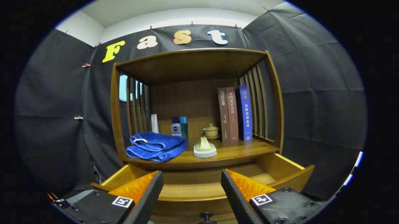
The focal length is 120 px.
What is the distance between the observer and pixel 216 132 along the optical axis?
582 millimetres

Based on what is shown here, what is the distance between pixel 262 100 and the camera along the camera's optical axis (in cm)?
43.9

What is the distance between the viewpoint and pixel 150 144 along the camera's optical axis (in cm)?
38.1

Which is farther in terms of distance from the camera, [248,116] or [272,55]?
[272,55]

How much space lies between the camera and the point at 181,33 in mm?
1092

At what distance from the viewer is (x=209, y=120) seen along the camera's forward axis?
0.681 meters

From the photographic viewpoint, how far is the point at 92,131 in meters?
0.903

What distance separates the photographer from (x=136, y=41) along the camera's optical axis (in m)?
1.050

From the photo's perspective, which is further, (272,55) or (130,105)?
(272,55)

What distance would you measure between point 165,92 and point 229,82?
1.258ft

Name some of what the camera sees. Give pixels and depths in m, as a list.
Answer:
- folded blue towel (155, 146): 0.367 m
- drawer (208, 191): 0.298 m
- wooden cabinet (196, 105): 0.685 m
- counter (238, 152): 0.365 m
- lidded cup (210, 131): 0.579 m

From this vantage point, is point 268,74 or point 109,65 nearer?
point 268,74

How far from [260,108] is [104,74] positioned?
1466mm

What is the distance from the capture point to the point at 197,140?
1.977ft

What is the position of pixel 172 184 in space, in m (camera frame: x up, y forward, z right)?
(-0.288, 0.351, -0.091)

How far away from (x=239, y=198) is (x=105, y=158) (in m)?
1.409

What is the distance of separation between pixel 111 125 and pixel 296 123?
157.8 centimetres

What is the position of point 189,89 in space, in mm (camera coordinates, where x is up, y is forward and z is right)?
(148, 690, -52)
